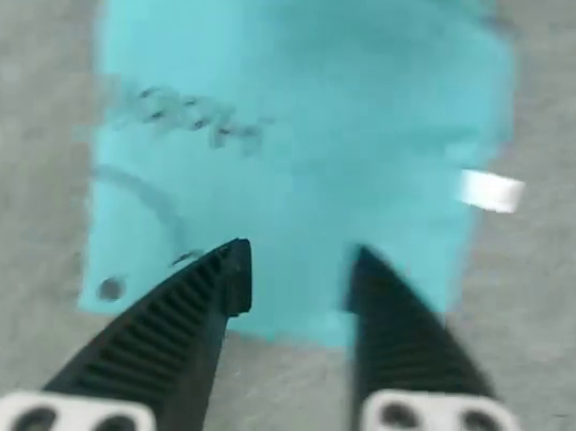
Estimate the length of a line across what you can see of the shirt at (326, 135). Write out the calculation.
Actual span: about 17.4 cm
Edge pixels: (100, 120), (499, 147)
Span in pixels = sqrt((499 - 100)^2 + (147 - 120)^2) = 400 px
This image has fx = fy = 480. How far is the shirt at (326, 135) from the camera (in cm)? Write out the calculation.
Depth = focal length * actual span / span in pixels = 480 * 17.4 / 400 = 20.9 cm
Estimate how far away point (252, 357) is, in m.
0.235
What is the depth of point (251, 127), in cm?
20.6
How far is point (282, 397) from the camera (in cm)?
24.1
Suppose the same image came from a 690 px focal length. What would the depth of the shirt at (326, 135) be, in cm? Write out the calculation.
Depth = focal length * actual span / span in pixels = 690 * 17.4 / 400 = 30.0 cm
